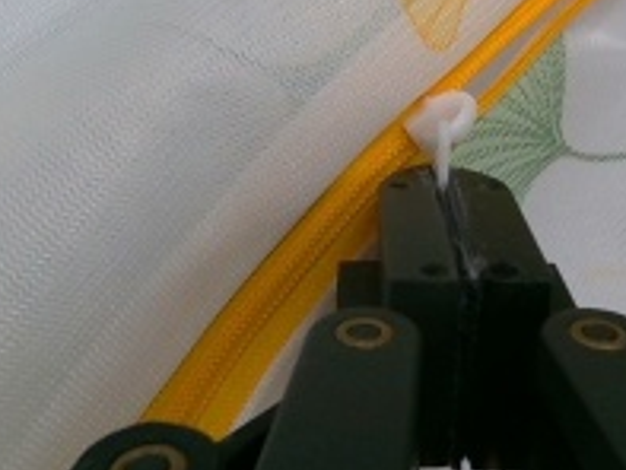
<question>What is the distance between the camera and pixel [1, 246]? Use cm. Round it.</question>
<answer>11 centimeters</answer>
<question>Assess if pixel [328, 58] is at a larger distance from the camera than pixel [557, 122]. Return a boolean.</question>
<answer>False</answer>
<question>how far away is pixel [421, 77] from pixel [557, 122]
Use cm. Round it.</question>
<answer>4 centimeters</answer>
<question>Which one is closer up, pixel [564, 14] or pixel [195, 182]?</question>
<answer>Pixel [195, 182]</answer>
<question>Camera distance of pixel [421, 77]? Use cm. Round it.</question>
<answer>13 centimeters</answer>
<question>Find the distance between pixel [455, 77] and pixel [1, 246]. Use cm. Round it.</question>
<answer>8 centimeters</answer>
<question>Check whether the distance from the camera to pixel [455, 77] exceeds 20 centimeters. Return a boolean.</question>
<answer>False</answer>
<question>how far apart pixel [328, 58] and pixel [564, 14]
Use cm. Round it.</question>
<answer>7 centimeters</answer>
